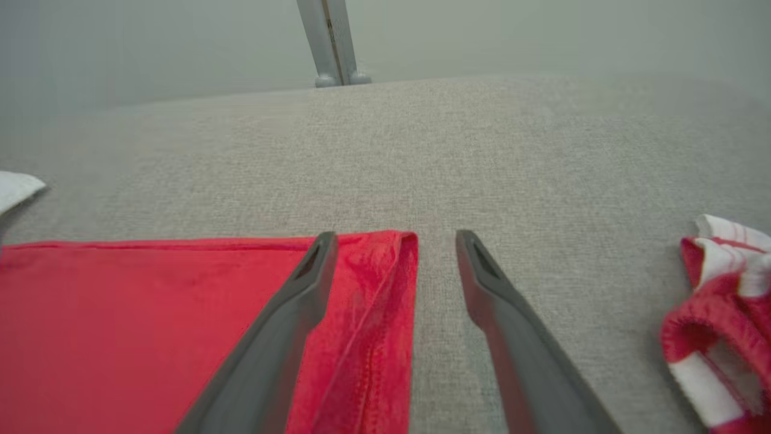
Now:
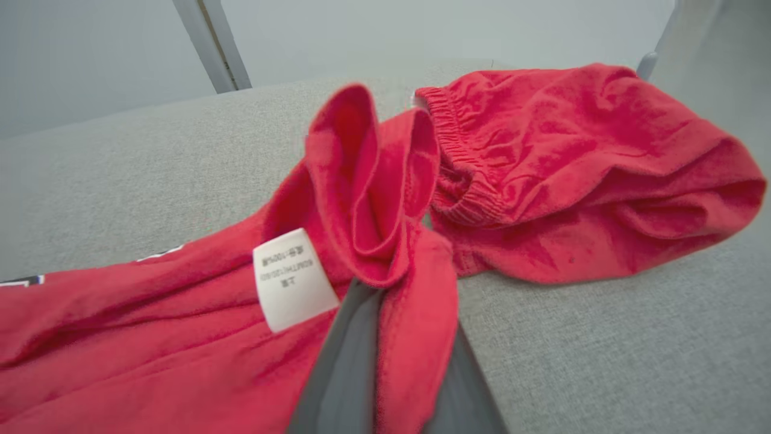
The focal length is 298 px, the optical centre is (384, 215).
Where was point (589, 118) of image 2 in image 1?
out of view
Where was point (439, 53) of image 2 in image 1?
[603, 44]
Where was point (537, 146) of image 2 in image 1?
out of view
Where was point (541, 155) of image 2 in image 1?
out of view
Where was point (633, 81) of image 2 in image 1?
out of view
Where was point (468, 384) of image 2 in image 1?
on the gripper
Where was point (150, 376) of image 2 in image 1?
out of view
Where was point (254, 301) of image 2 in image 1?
out of view
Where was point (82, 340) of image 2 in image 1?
out of view
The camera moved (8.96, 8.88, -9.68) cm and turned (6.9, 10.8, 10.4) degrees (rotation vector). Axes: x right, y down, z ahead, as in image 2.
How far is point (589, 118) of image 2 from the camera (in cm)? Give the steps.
Match in image 1: out of view, so can't triangulate
Depth by eye ≈ 17.0 cm
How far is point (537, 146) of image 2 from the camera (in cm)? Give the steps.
Match in image 1: out of view, so can't triangulate
Depth by eye ≈ 15.8 cm
